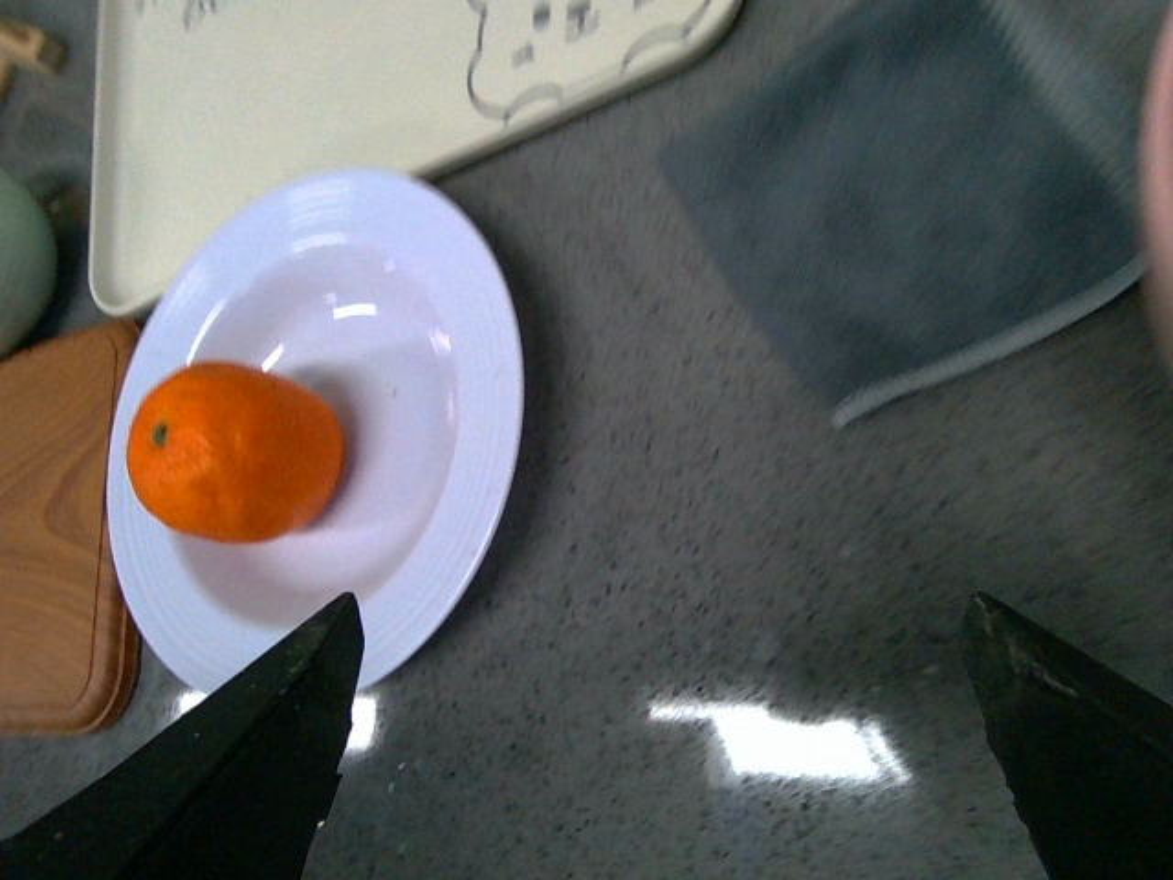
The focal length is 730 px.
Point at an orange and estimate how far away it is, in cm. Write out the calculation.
Pixel: (235, 453)
Opposite edges: (211, 539), (259, 370)
Span in the image = √((259 - 211)² + (539 - 370)²) = 176 px
True span ≈ 6.7 cm
Distance = focal length × true span / span in the image = 730 × 6.7 / 176 = 27.8 cm
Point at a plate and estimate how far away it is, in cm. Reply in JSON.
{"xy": [468, 367], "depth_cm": 27.1}
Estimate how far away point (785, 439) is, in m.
0.241
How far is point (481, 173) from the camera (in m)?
0.322
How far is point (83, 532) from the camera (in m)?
0.369
